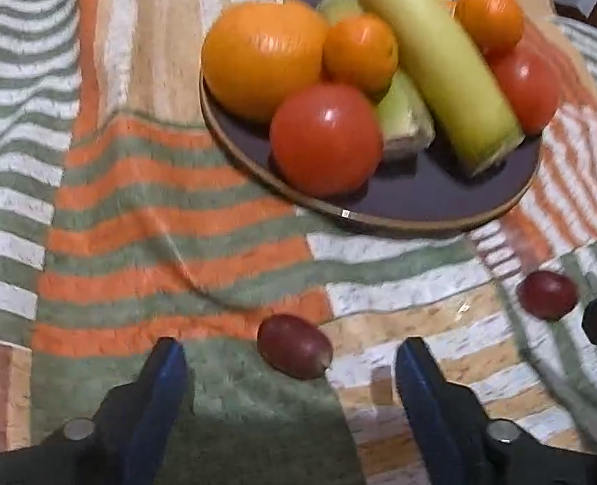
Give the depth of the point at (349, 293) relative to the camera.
15.7 cm from the camera.
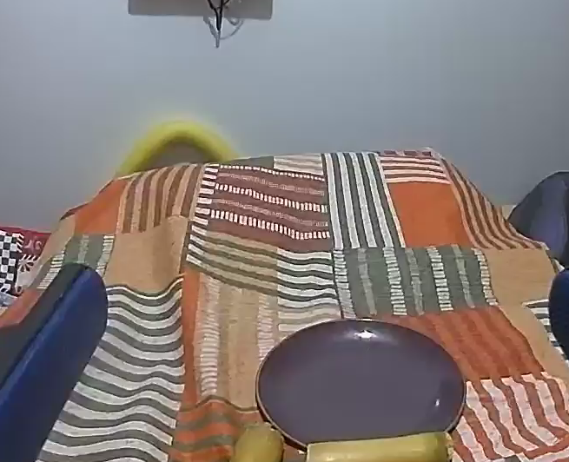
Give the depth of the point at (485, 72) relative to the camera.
155.8 cm from the camera.
